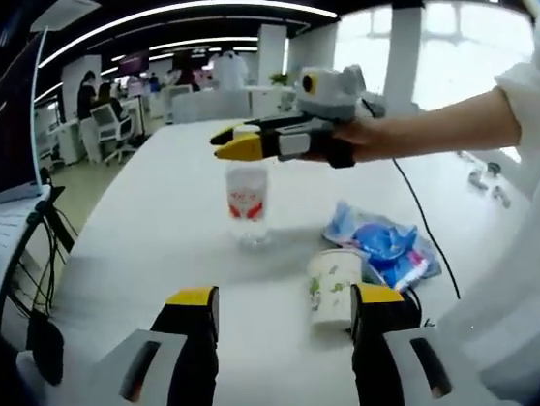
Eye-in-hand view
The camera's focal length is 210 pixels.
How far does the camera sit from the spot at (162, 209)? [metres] Approximately 0.377 m.
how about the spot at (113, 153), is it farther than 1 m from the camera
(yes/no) Yes.
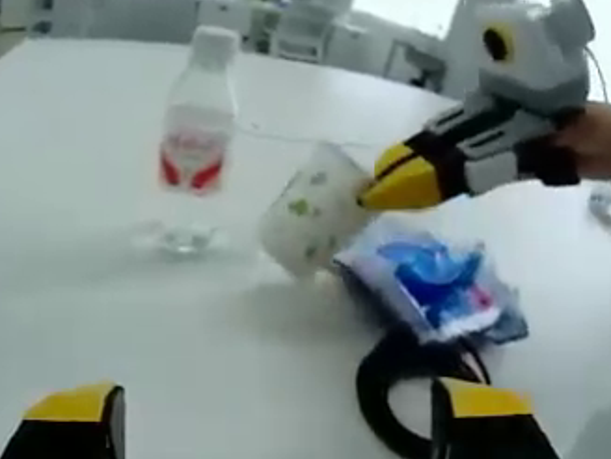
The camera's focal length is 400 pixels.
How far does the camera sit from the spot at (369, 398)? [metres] Approximately 0.246 m.
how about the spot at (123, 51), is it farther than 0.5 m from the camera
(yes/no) Yes.
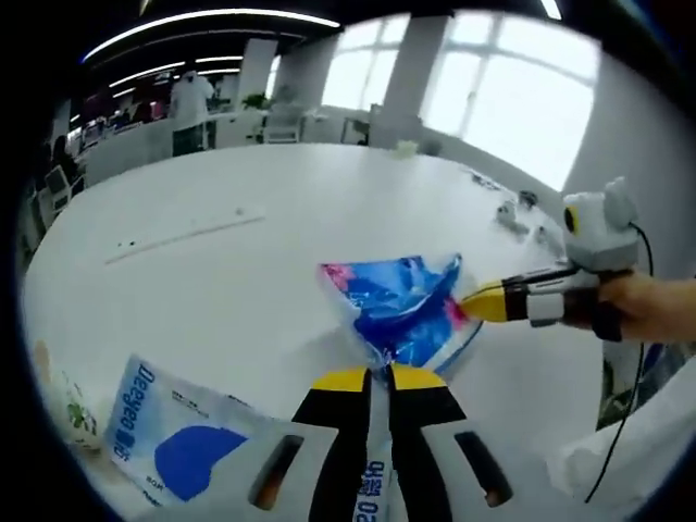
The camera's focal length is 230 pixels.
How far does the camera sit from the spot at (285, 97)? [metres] Approximately 3.796 m.
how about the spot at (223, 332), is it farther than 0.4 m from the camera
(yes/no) No.
